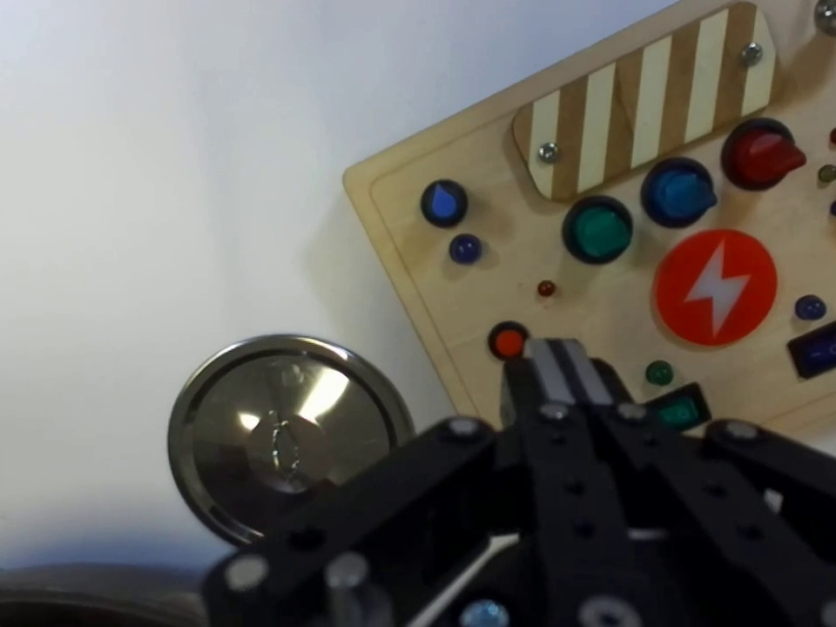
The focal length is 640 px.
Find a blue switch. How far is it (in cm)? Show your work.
Location: (679, 197)
Edges: (666, 159), (687, 224)
Span in the image = sqrt((687 - 666)^2 + (224 - 159)^2) = 68 px
Real span: about 2.1 cm
Distance = focal length * real span / span in the image = 640 * 2.1 / 68 = 19.8 cm
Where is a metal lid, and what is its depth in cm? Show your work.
Location: (288, 416)
Edges: (178, 484), (366, 362)
Span in the image = sqrt((366 - 178)^2 + (484 - 362)^2) = 224 px
Real span: about 9.6 cm
Distance = focal length * real span / span in the image = 640 * 9.6 / 224 = 27.4 cm
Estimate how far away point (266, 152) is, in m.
0.237
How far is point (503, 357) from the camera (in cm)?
21.4
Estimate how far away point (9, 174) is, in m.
0.243
